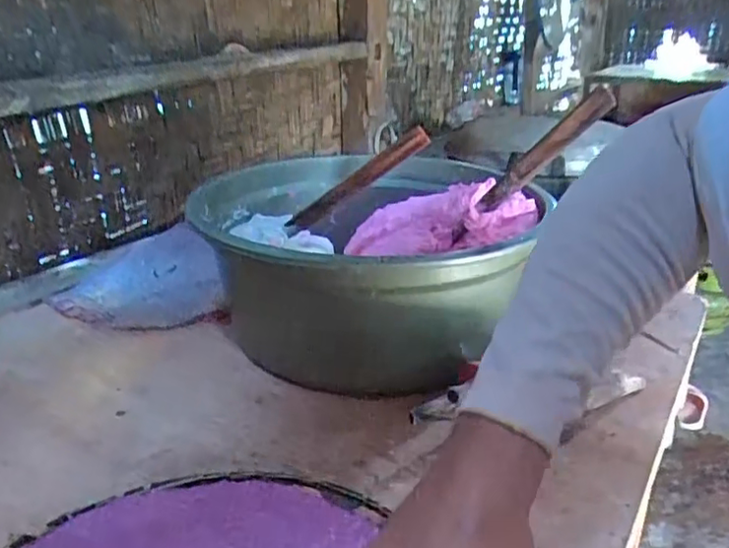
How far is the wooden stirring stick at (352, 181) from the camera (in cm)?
68.1
